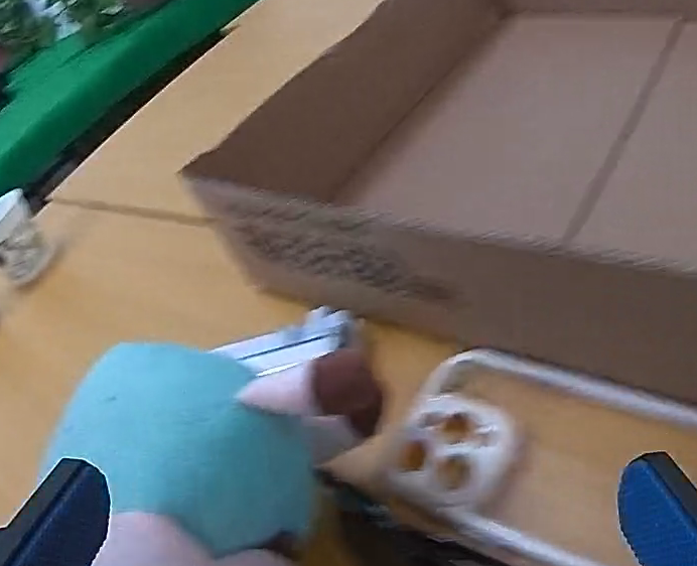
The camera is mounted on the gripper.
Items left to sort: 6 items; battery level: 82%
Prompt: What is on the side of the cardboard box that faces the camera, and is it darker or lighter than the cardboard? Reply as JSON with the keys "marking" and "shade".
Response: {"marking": "blurry printing", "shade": "darker"}

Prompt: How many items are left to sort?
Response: There are 6 items left to sort.

Prompt: From the camera's point of view, which is nearer: the spot at pixel column 127, row 316 or the spot at pixel column 136, row 62? Answer in a sentence.
Response: Weighing the spot at pixel column 127, row 316 against the spot at pixel column 136, row 62 for camera distance, the nearer is the spot at pixel column 127, row 316.

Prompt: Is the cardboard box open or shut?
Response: The cardboard box is open.

Prompt: Looking at this photo, is the spot at pixel column 1, row 145 farther from the camera than the open cardboard box near column 663, row 103?
Response: Yes.

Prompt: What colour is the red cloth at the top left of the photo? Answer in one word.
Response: Green

